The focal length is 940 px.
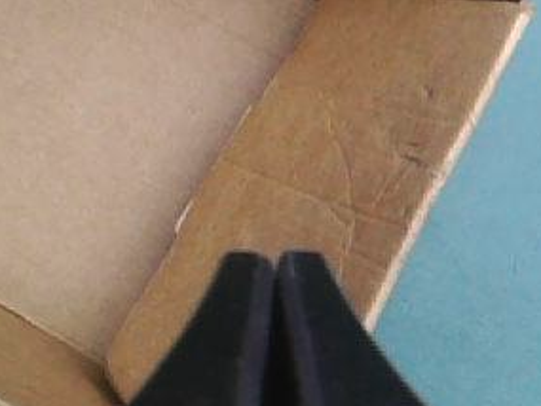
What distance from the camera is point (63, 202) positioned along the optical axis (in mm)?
383

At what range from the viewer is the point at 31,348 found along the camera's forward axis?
334 millimetres

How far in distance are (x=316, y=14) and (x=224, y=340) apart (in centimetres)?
30.0

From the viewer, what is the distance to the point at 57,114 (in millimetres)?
386

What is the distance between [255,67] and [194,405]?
1.033ft

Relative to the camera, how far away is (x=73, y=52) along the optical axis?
389 millimetres

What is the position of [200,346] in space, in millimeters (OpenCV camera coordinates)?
(-7, 14, 96)

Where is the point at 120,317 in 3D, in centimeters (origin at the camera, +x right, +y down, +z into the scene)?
(-5.9, 4.5, 37.9)

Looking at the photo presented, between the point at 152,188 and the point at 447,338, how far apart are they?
133 millimetres

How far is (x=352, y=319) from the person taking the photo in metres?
0.10

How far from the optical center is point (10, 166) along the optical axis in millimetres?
383

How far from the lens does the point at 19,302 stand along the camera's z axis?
0.38 metres

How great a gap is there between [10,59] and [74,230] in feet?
0.25

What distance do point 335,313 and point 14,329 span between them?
26.7 cm

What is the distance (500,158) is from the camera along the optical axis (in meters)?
0.40

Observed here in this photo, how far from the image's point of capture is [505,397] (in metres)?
0.38

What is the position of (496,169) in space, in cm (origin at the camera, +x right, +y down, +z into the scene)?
(9.5, -1.4, 39.6)

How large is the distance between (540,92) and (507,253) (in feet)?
0.23
